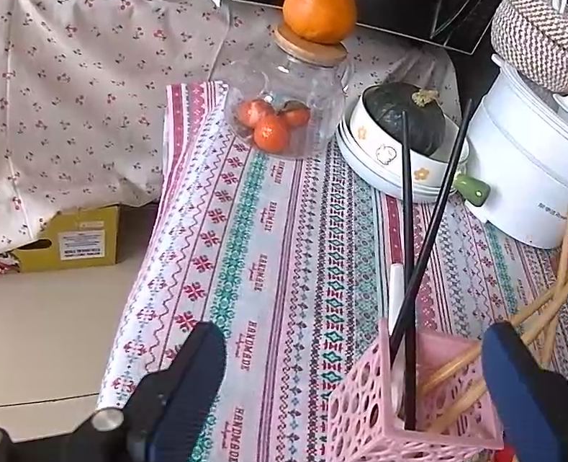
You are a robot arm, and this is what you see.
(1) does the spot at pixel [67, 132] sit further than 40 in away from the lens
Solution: nope
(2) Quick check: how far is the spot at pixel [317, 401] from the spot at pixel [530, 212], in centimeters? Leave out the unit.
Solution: 36.5
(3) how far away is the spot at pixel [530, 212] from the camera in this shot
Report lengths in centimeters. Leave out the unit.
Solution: 48.8
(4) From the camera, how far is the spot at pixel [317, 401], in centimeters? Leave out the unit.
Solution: 30.8
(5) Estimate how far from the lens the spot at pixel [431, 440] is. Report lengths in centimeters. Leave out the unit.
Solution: 19.9
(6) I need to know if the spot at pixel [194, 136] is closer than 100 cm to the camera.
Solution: yep
